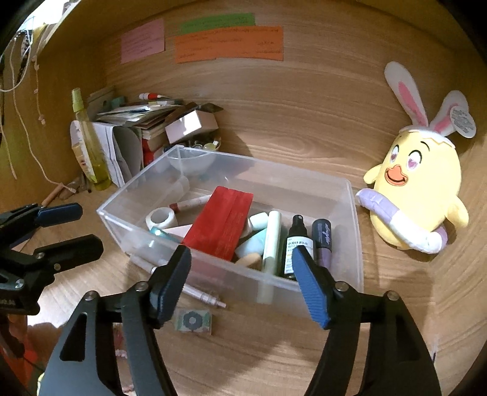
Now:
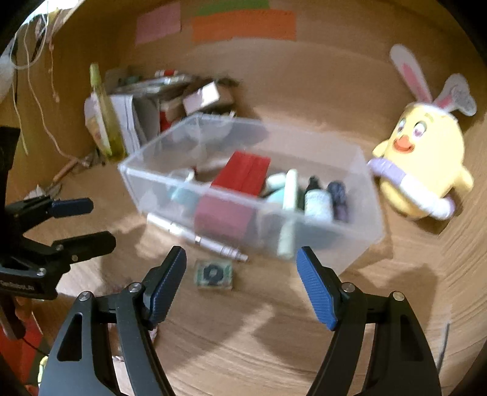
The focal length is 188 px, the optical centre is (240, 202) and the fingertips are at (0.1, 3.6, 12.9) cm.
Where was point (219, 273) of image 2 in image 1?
[198, 321]
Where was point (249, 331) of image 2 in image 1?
[227, 372]
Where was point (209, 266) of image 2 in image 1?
[189, 314]
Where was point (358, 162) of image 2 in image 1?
[346, 197]
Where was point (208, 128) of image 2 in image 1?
[190, 160]
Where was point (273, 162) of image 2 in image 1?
[257, 197]
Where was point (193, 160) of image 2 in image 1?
[175, 193]
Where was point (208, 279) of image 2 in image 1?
[187, 326]
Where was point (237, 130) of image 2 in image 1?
[220, 161]
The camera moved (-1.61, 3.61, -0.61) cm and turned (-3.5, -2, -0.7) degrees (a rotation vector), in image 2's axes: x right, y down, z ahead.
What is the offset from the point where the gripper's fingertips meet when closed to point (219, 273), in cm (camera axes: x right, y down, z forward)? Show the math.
Match in image 1: (198, 321)
Lens distortion: too large to triangulate
Depth ≈ 16.0 cm
Right of the camera ≈ -1.8 cm
Down from the camera ≈ 6.4 cm
Offset = (right, down, depth) - fingertips = (-1.8, 6.4, 16.0) - (0.1, 3.6, 12.9) = (-1.9, 2.8, 3.1) cm
Between the fingers? no
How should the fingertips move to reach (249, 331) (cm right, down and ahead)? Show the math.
Match in image 1: (227, 372)
Lens distortion: too large to triangulate
Depth ≈ 13.1 cm
Right of the camera ≈ 0.7 cm
Down from the camera ≈ 10.8 cm
Offset = (right, down, depth) - fingertips = (0.7, 10.8, 13.1) - (0.1, 3.6, 12.9) = (0.6, 7.2, 0.2) cm
Between the fingers? no
